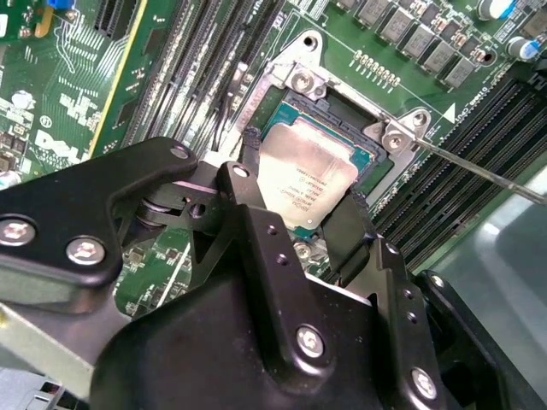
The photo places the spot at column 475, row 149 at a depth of 5.7 inches.
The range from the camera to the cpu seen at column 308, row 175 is 5.7 inches.
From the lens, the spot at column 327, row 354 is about 2.4 inches away.
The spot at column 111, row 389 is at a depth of 2.0 inches.
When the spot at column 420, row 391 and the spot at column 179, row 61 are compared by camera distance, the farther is the spot at column 179, row 61.
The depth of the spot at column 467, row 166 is 4.5 inches.
